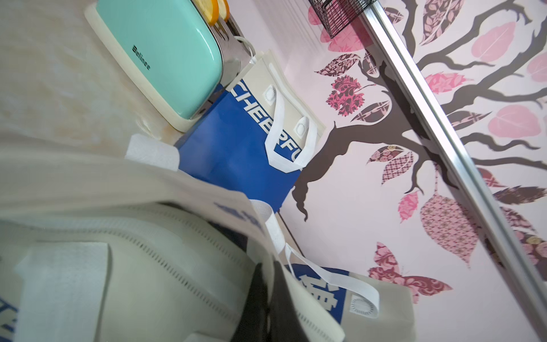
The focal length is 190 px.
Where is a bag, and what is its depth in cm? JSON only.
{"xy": [248, 148], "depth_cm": 31.5}
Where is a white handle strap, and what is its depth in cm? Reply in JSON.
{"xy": [278, 162], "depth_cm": 33.4}
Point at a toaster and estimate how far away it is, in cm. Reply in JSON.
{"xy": [181, 58], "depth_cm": 34.0}
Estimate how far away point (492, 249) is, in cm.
40.6
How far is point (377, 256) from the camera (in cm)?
52.0
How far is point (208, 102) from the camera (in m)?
0.395
